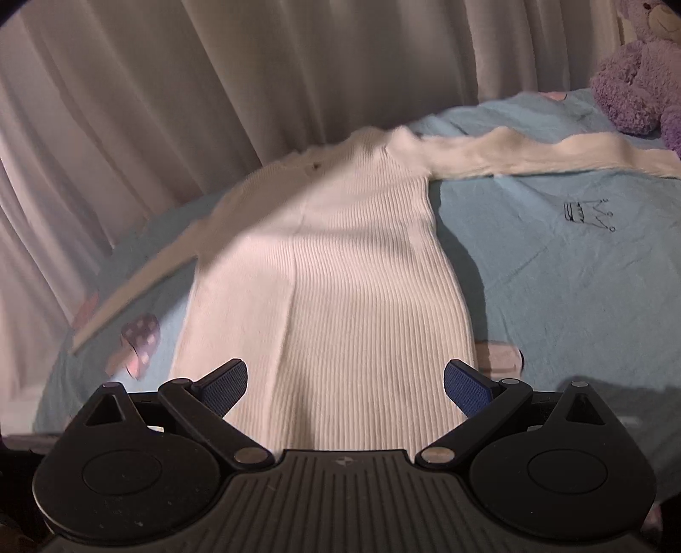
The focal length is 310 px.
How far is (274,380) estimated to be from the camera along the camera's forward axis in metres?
0.260

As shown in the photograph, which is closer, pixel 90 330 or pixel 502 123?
pixel 502 123

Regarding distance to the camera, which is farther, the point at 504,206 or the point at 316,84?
the point at 316,84

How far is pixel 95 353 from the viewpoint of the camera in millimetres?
452

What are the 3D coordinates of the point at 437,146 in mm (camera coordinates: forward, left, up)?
(410, -136, 204)

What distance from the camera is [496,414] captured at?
7.1 centimetres

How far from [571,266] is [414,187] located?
204mm

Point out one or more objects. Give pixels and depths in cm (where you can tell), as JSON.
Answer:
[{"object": "purple plush bear", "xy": [639, 72]}, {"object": "dress", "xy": [340, 289], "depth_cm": 30.7}]

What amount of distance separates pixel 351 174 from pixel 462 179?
168 millimetres

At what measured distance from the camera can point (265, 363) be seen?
0.934 feet

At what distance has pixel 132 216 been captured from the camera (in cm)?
73.2

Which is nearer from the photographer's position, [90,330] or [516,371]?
[516,371]

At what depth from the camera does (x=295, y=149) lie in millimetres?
654

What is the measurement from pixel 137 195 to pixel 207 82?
0.353 m

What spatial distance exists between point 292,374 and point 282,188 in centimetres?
34.9

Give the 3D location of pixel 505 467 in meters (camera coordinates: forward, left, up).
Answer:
(0.050, -0.032, -0.035)

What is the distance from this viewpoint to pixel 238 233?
46.3 centimetres

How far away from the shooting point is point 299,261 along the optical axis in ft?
1.163
